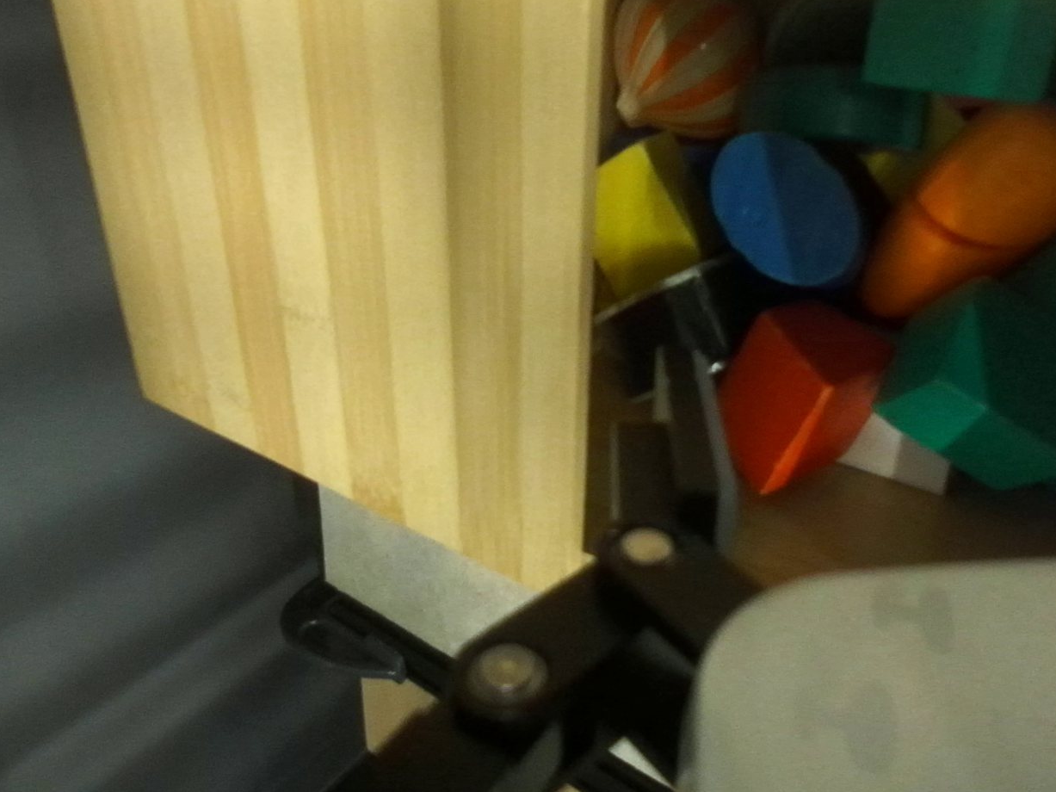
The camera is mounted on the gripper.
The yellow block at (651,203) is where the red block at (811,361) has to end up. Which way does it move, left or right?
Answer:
left
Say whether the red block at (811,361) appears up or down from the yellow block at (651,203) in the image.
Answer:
down
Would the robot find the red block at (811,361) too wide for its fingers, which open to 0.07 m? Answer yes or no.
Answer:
no
